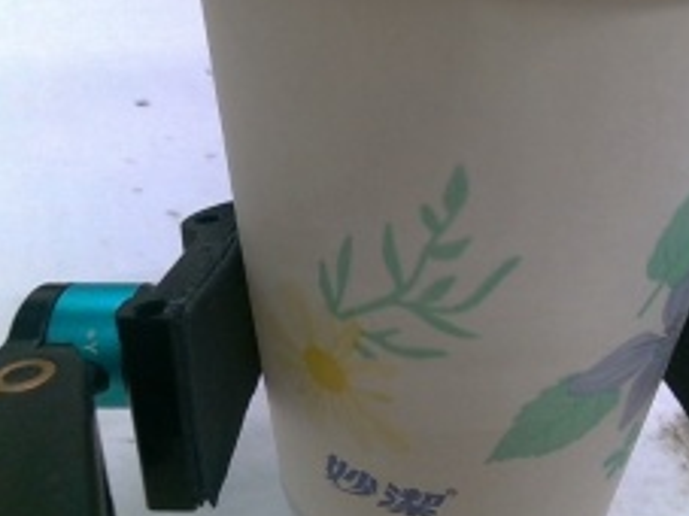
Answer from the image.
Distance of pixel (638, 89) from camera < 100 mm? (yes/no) yes
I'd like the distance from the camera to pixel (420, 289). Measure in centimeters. approximately 6.5 cm
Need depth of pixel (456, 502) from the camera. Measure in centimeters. approximately 8.1 cm
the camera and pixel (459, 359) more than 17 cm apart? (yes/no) no
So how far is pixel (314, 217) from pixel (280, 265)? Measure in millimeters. approximately 10 mm
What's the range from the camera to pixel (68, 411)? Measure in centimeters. approximately 6.5 cm
